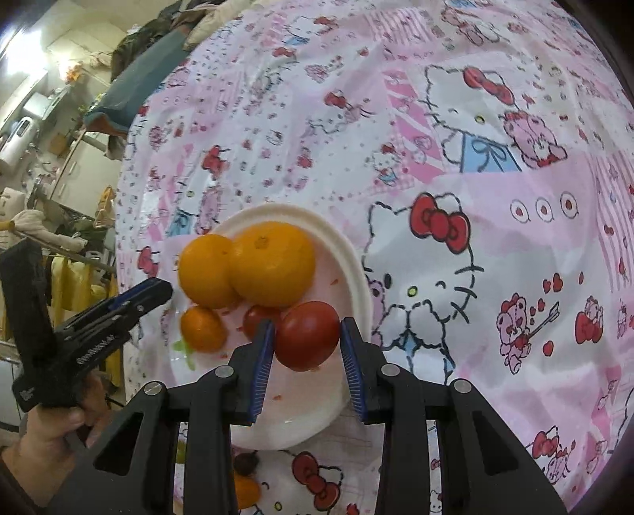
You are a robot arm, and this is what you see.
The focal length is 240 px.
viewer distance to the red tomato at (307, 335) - 11.4 centimeters.
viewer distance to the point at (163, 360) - 23.5 centimeters.
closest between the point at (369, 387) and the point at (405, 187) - The point at (369, 387).
